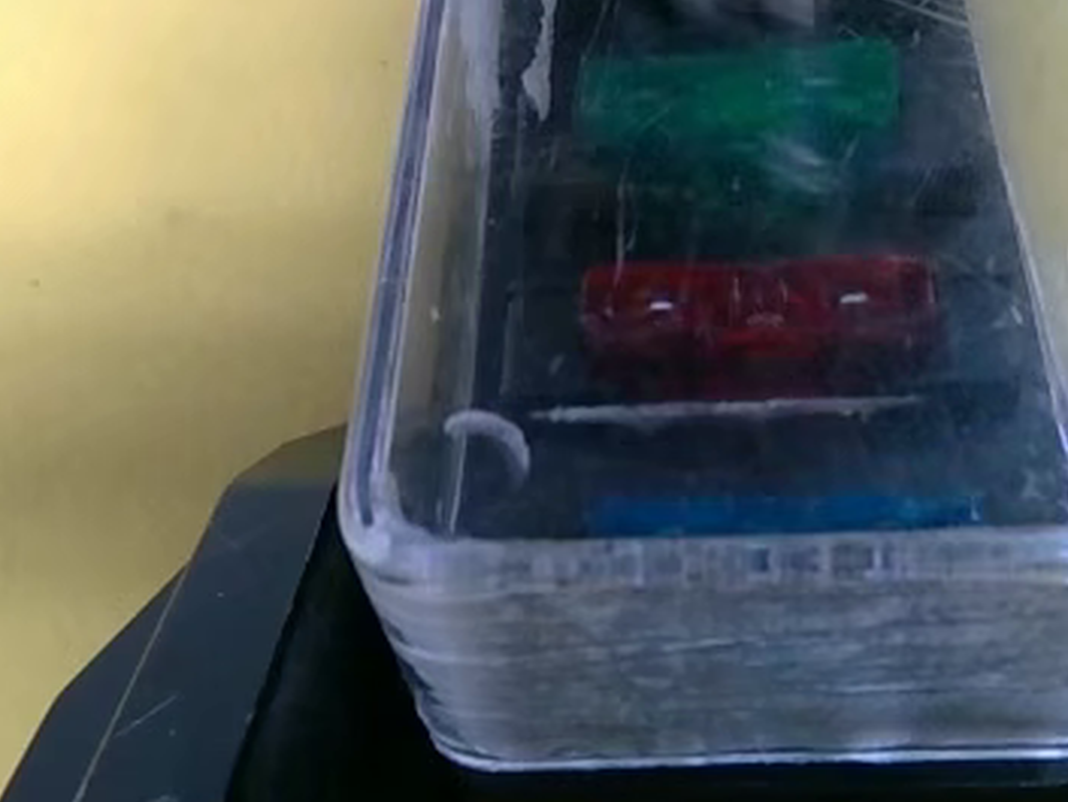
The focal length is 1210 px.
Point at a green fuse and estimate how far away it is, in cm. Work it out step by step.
Pixel: (763, 122)
Endpoints: (579, 135), (894, 116)
Size in pixels = sqrt((894 - 579)^2 + (135 - 116)^2) = 316 px
Physical size ≈ 1.9 cm
Depth = focal length * physical size / size in pixels = 1210 * 1.9 / 316 = 7.3 cm
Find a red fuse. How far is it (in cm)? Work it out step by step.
Pixel: (833, 322)
Endpoints: (585, 335), (939, 321)
Size in pixels = sqrt((939 - 585)^2 + (335 - 321)^2) = 354 px
Physical size ≈ 1.8 cm
Depth = focal length * physical size / size in pixels = 1210 * 1.8 / 354 = 6.2 cm
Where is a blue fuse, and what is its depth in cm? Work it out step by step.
Pixel: (712, 516)
Endpoints: (588, 517), (981, 509)
Size in pixels = sqrt((981 - 588)^2 + (517 - 509)^2) = 393 px
Physical size ≈ 1.8 cm
Depth = focal length * physical size / size in pixels = 1210 * 1.8 / 393 = 5.5 cm
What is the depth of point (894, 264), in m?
0.065
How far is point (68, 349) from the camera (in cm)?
10.9
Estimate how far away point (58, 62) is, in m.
0.130
